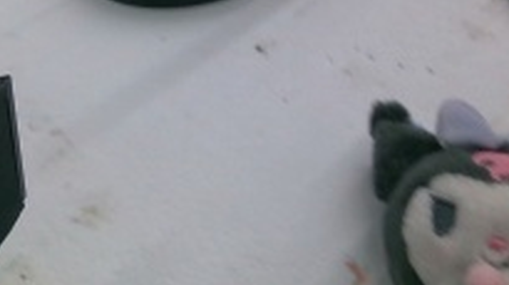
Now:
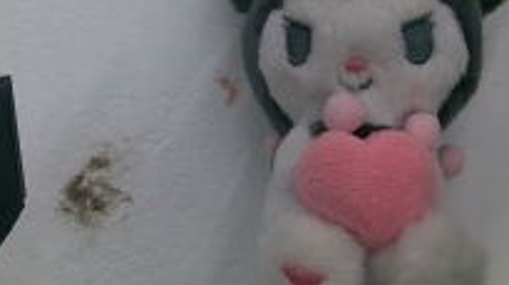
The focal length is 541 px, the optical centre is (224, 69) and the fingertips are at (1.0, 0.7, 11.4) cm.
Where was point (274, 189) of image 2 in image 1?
out of view
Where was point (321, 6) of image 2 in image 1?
[467, 188]
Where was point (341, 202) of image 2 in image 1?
out of view
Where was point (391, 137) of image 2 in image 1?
out of view
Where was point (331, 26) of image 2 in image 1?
[476, 204]
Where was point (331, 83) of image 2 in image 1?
[474, 255]
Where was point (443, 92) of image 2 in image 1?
out of view
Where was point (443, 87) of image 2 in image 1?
out of view
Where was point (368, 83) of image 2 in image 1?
out of view
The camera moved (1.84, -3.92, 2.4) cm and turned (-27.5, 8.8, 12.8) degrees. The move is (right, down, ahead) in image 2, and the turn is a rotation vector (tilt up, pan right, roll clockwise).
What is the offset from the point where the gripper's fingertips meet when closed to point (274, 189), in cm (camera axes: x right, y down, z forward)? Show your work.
Match in image 1: out of view, so can't triangulate
Estimated depth ≈ 12.9 cm
Right of the camera = (x - centre x) * depth / focal length = (274 - 224) * 12.9 / 541 = 1.2 cm
Down from the camera = (y - centre y) * depth / focal length = (189 - 69) * 12.9 / 541 = 2.9 cm
Offset = (right, down, depth) - fingertips = (1.2, 2.9, 12.9) - (1.0, 0.7, 11.4) = (0.2, 2.2, 1.5) cm
Between the fingers? no
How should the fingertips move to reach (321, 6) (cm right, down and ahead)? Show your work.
Match in image 1: (467, 188)
Lens distortion: small
Without the rotation = (467, 188) rotated by (27.5, -8.8, -12.8) degrees = (369, -122)
Shift in y = -122 - 6 = -128 px
Pixels from centre = -122 - 69 = -191 px
Depth = (focal length * move down - pixels from centre * move ahead) / shift = (541 * (-3.92) - (-191) * 2.4) / (-128) = (-2120.72 - (-458.4)) / (-128) = -1662.32 / (-128) = 13.0 cm
Right of the camera = (x - centre x) * depth / focal length = (321 - 224) * 13.0 / 541 = 2.3 cm
Down from the camera = (y - centre y) * depth / focal length = (6 - 69) * 13.0 / 541 = -1.5 cm
Offset = (right, down, depth) - fingertips = (2.3, -1.5, 13.0) - (1.0, 0.7, 11.4) = (1.3, -2.2, 1.6) cm
Between the fingers? no
